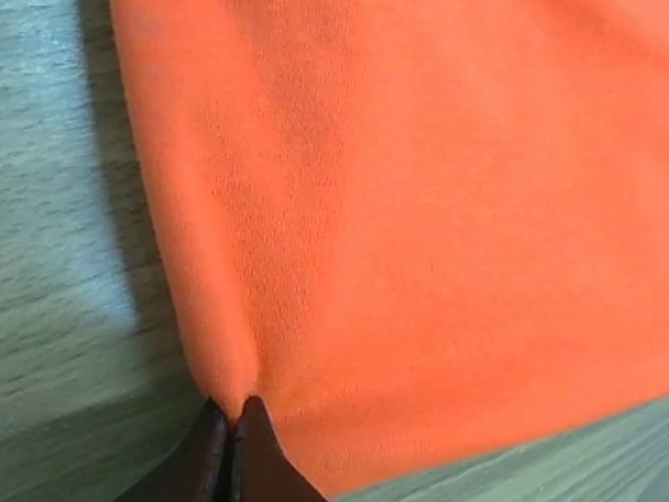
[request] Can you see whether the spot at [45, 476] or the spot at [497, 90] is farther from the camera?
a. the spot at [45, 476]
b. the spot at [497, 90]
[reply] b
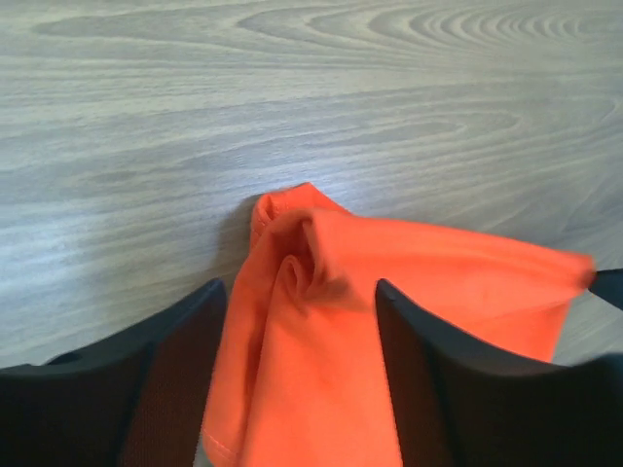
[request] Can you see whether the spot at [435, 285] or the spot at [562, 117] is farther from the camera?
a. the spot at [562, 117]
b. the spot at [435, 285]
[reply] a
